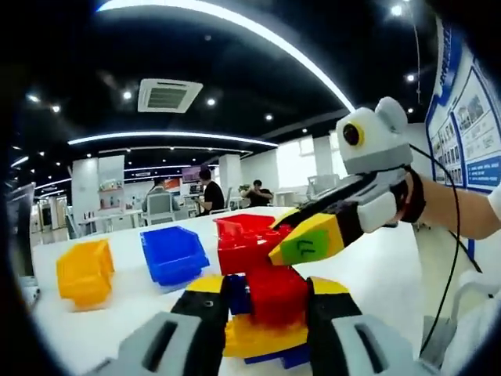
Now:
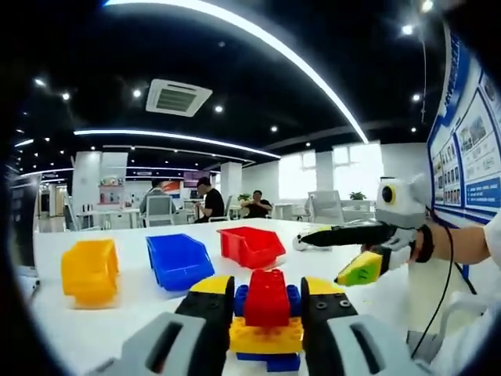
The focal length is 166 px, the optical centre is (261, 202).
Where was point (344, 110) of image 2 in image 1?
[338, 94]
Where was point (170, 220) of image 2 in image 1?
[171, 217]
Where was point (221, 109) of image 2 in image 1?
[213, 102]
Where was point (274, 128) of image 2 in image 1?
[269, 117]
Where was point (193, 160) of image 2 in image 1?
[191, 156]
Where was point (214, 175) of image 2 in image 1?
[212, 168]
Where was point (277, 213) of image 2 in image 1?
[278, 201]
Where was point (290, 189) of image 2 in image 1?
[290, 177]
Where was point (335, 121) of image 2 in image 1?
[330, 105]
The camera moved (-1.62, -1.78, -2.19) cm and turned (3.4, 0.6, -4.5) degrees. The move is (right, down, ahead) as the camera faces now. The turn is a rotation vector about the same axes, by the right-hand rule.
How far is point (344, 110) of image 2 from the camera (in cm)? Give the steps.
Match in image 1: (338, 94)
Lens distortion: too large to triangulate
Depth ~ 242.2 cm
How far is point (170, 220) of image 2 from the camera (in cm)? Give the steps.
Match in image 1: (171, 217)
Lens distortion: too large to triangulate
Depth ~ 239.0 cm
